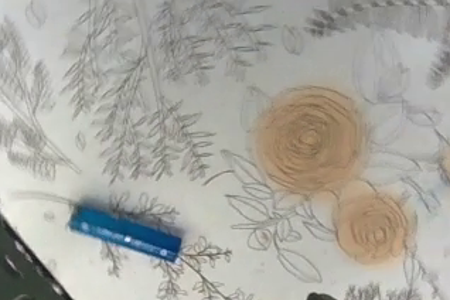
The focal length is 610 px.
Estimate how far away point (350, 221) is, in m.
0.23
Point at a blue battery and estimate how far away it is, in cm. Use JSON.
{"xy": [92, 222], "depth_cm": 23.3}
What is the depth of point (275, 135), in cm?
22.0
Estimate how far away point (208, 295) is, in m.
0.25
